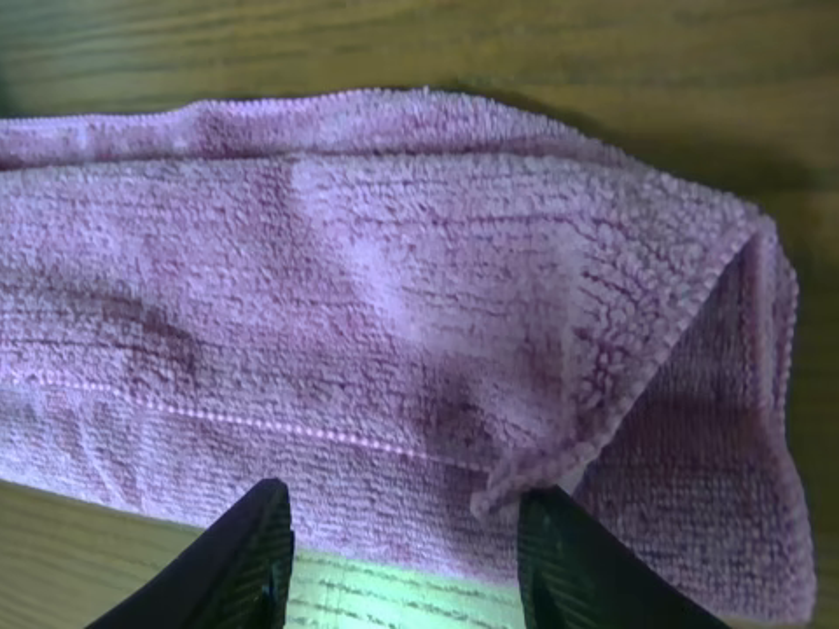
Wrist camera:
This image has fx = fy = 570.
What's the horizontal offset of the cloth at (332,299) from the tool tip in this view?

1.5 centimeters to the left

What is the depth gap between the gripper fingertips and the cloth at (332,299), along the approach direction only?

4.7 centimeters

